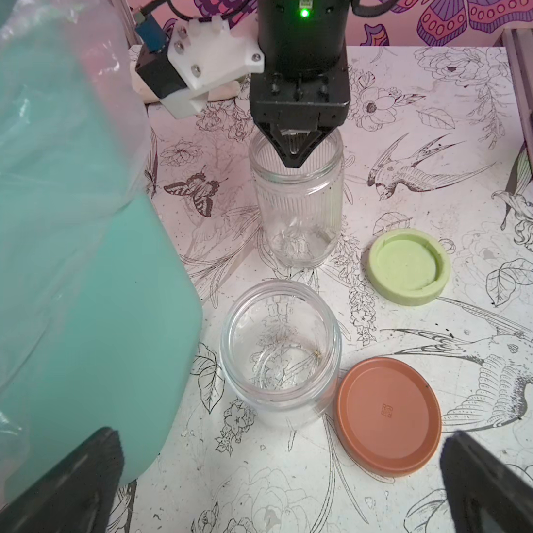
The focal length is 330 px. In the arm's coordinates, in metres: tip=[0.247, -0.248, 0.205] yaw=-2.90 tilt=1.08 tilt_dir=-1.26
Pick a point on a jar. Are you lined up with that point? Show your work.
Jar: at (299, 194)
Going straight down, the gripper lands at: (315, 484)
Gap right in the image ≈ 0.003 m
Gap up in the image ≈ 0.193 m
Image right, in the arm's axes = (cos(yaw), sin(yaw)) = (cos(-2.90), sin(-2.90)) = (-0.971, -0.239)
Image up, in the arm's axes = (-sin(yaw), cos(yaw)) = (0.239, -0.971)
Move = gap right × image right + gap up × image up = 0.003 × (-0.971, -0.239) + 0.193 × (0.239, -0.971) = (0.043, -0.188) m
Target = tip + move = (0.247, -0.248) + (0.043, -0.188) = (0.290, -0.436) m
Length of the move = √(0.043² + (-0.188)²) = 0.193 m
Lined up (within 0.02 m)? 0.193 ≥ 0.02, so no
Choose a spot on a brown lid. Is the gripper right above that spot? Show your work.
Brown lid: at (387, 409)
Going straight down, the gripper lands at: (315, 484)
Gap right in the image ≈ 0.061 m
Gap up in the image ≈ 0.047 m
Image right, in the arm's axes = (cos(yaw), sin(yaw)) = (cos(-2.90), sin(-2.90)) = (-0.971, -0.239)
Image up, in the arm's axes = (-sin(yaw), cos(yaw)) = (0.239, -0.971)
Move = gap right × image right + gap up × image up = 0.061 × (-0.971, -0.239) + 0.047 × (0.239, -0.971) = (-0.048, -0.060) m
Target = tip + move = (0.247, -0.248) + (-0.048, -0.060) = (0.199, -0.308) m
Length of the move = √((-0.048)² + (-0.060)²) = 0.077 m
Lined up (within 0.02 m)? 0.077 ≥ 0.02, so no
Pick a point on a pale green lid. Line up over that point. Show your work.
Pale green lid: at (409, 261)
Going straight down, the gripper lands at: (315, 484)
Gap right in the image ≈ 0.109 m
Gap up in the image ≈ 0.182 m
Image right, in the arm's axes = (cos(yaw), sin(yaw)) = (cos(-2.90), sin(-2.90)) = (-0.971, -0.239)
Image up, in the arm's axes = (-sin(yaw), cos(yaw)) = (0.239, -0.971)
Move = gap right × image right + gap up × image up = 0.109 × (-0.971, -0.239) + 0.182 × (0.239, -0.971) = (-0.062, -0.203) m
Target = tip + move = (0.247, -0.248) + (-0.062, -0.203) = (0.185, -0.451) m
Length of the move = √((-0.062)² + (-0.203)²) = 0.212 m
Lined up to begin with (within 0.02 m)? 0.212 ≥ 0.02, so no
